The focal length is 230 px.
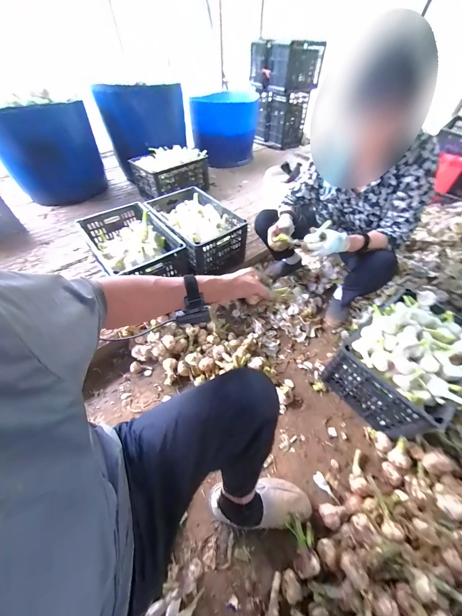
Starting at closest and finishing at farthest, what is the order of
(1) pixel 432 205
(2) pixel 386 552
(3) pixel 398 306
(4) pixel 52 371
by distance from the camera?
(4) pixel 52 371, (2) pixel 386 552, (3) pixel 398 306, (1) pixel 432 205

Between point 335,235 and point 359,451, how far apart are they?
68.1 cm

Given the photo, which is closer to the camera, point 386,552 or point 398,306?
point 386,552

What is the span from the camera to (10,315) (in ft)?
0.628

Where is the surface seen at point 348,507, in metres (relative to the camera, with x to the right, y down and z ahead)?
(0.313, 0.534, 0.609)

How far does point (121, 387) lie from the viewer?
34.48 inches

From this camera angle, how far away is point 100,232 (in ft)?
3.565

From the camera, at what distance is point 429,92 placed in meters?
0.538

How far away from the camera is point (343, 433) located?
2.465 ft

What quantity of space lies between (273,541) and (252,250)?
1.197 m

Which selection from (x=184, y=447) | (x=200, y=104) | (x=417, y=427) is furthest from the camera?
(x=200, y=104)

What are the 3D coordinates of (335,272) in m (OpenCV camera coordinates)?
(0.554, -0.191, 1.201)

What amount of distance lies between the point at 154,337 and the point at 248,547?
2.301 feet

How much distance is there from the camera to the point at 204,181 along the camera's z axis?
66.04 inches

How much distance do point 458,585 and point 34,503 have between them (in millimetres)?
810

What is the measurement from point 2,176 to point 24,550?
2.288 metres

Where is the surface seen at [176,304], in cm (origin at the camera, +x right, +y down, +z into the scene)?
(-9.9, -0.7, 41.2)

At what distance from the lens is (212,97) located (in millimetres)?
1756

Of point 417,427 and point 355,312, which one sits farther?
point 355,312

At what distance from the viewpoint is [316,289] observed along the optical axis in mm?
1185

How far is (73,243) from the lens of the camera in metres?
1.268

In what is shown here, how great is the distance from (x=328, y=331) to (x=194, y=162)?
1.410 meters

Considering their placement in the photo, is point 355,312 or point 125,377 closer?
point 125,377
